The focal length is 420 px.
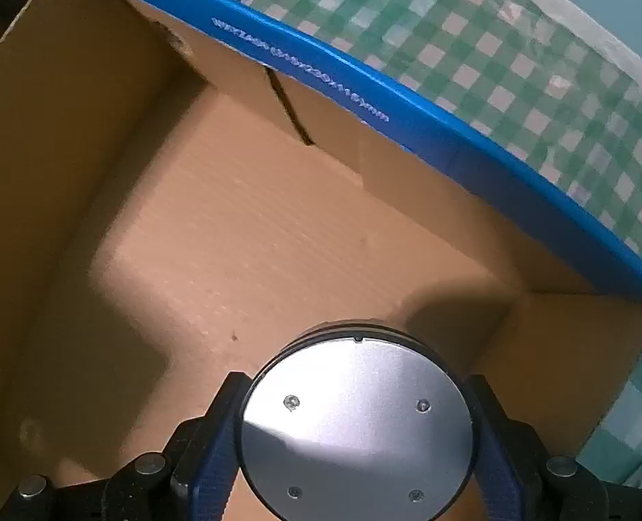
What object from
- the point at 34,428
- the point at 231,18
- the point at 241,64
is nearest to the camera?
the point at 231,18

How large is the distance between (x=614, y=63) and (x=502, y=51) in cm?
18.5

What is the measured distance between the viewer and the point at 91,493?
6.9 cm

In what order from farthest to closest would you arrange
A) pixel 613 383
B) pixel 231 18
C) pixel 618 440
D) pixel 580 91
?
1. pixel 580 91
2. pixel 618 440
3. pixel 231 18
4. pixel 613 383

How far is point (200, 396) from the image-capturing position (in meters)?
0.202

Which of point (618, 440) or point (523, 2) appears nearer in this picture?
point (618, 440)

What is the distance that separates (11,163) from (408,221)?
18.8 centimetres

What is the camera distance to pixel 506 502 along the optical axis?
0.071 meters

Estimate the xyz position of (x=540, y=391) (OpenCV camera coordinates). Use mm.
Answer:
(67, 40, 112)

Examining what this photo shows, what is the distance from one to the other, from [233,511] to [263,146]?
192 mm

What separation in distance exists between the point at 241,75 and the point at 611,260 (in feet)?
0.482

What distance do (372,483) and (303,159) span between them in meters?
0.151

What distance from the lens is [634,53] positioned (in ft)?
1.453

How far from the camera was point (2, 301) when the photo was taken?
0.614ft

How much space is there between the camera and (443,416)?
95 mm

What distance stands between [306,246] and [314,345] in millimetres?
104

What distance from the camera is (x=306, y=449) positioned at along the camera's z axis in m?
0.098

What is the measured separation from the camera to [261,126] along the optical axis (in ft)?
0.677

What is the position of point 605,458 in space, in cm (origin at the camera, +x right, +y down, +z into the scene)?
(15.2, 10.7, 17.2)

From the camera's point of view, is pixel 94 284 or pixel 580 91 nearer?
pixel 94 284

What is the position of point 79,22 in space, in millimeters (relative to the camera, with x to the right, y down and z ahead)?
(-102, -99, 134)

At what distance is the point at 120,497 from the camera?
0.213 ft

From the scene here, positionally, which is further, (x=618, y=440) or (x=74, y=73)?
(x=618, y=440)
